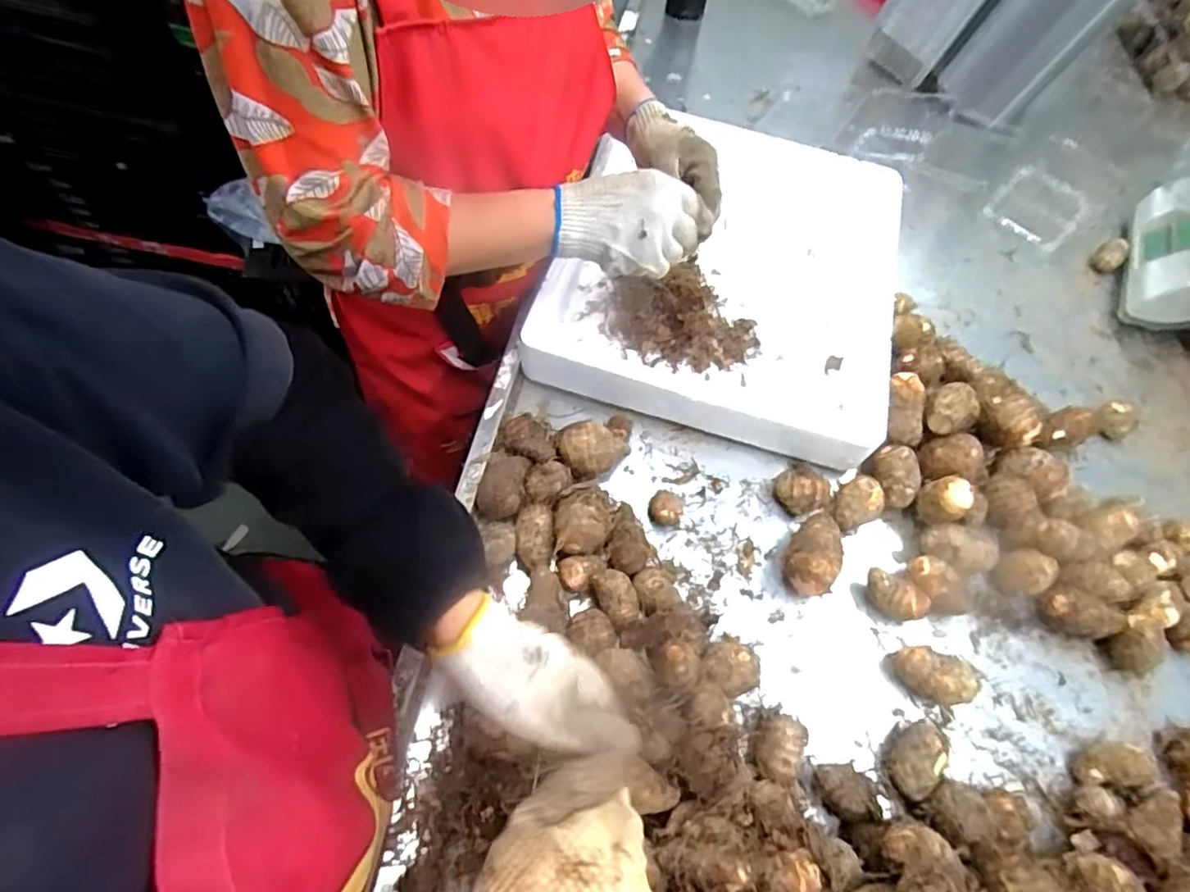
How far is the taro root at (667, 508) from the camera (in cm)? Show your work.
Edge pixels: (665, 490), (665, 527)
True size ≈ 3.8 cm
Apparent size = 527 − 490 = 37 px
Focal length ≈ 610 px
Distance from the camera = focal length × true size / apparent size = 610 × 3.8 / 37 = 62.6 cm
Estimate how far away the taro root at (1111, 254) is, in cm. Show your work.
Edge pixels: (1089, 257), (1128, 257)
True size ≈ 5.2 cm
Apparent size = 1128 − 1089 = 39 px
Distance from the camera = focal length × true size / apparent size = 610 × 5.2 / 39 = 81.3 cm
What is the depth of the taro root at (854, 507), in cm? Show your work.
Edge pixels: (833, 516), (883, 489)
True size ≈ 5.8 cm
Apparent size = √((883 − 833)² + (516 − 489)²) = 57 px
Distance from the camera = focal length × true size / apparent size = 610 × 5.8 / 57 = 62.1 cm
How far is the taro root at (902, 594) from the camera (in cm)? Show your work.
Edge pixels: (866, 599), (930, 600)
True size ≈ 6.2 cm
Apparent size = √((930 − 866)² + (600 − 599)²) = 64 px
Distance from the camera = focal length × true size / apparent size = 610 × 6.2 / 64 = 59.1 cm
